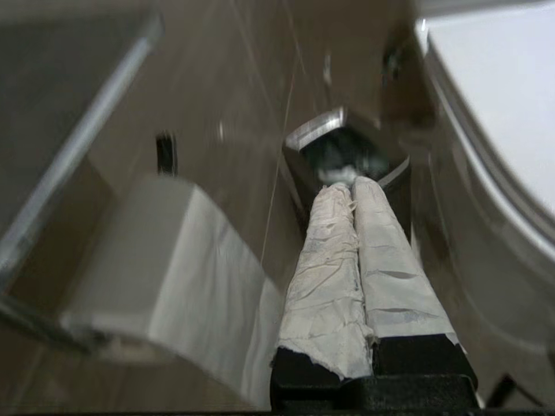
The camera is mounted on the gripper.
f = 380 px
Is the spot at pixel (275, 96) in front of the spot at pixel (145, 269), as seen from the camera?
no

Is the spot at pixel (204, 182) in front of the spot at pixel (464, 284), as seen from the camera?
yes

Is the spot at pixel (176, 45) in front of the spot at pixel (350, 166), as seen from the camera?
yes

